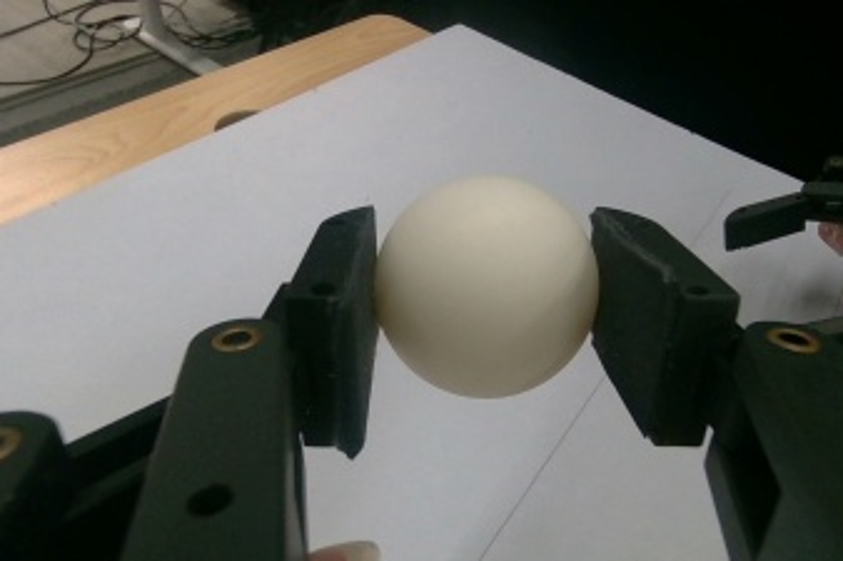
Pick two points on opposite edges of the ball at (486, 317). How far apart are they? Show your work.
Physical size: about 4.4 cm
Endpoints: (486, 178), (486, 397)
Size in pixels = 397 - 178 = 219 px
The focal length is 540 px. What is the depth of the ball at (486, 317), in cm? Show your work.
Distance from the camera = focal length * physical size / size in pixels = 540 * 4.4 / 219 = 10.8 cm
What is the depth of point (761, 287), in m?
0.34
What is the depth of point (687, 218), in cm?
38.3
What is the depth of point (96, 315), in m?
0.26
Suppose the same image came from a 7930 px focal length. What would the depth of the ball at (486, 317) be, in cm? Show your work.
Distance from the camera = focal length * physical size / size in pixels = 7930 * 4.4 / 219 = 159.3 cm
